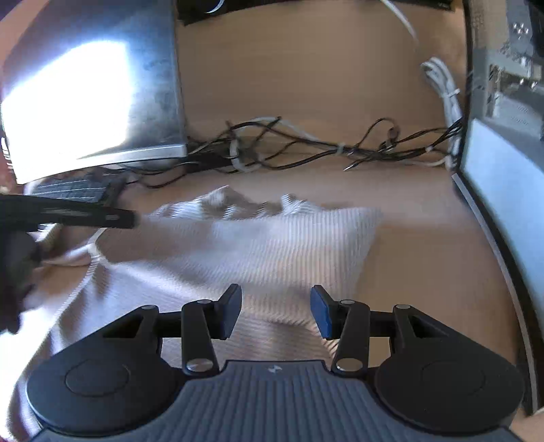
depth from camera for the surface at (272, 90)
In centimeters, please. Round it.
38cm
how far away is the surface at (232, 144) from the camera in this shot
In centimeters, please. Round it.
37cm
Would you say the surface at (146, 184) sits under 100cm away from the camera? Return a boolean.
true
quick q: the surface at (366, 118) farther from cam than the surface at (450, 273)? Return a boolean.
true
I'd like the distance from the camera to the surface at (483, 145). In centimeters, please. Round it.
22cm
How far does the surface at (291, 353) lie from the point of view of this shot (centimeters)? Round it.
16cm
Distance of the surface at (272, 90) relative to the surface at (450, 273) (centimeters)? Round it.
38cm
